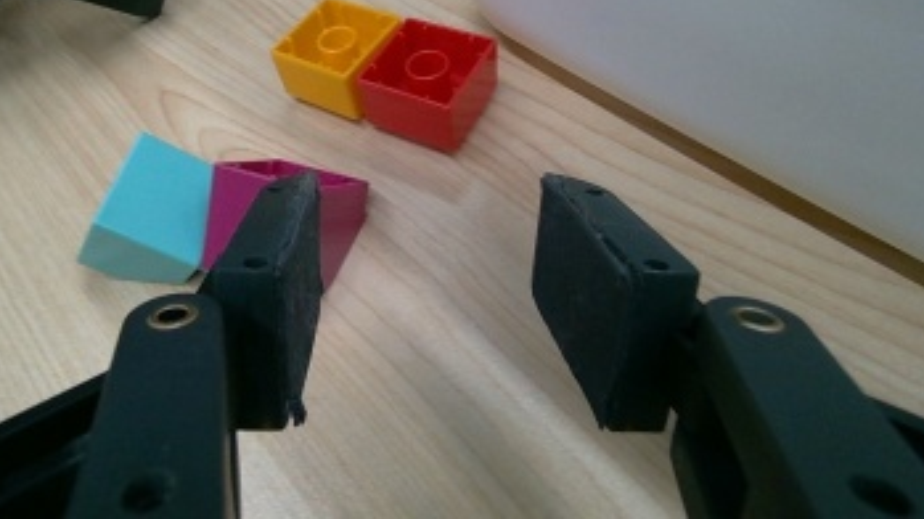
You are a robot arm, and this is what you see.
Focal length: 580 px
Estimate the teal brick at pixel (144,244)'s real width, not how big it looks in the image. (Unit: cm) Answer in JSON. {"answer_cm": 2.7}
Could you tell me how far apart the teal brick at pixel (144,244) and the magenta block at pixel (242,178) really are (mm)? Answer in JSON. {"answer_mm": 32}
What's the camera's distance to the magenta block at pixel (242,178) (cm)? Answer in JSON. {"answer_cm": 14.5}
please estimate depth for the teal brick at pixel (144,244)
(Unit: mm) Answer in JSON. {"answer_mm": 150}
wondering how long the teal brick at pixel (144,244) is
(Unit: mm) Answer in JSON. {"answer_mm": 40}
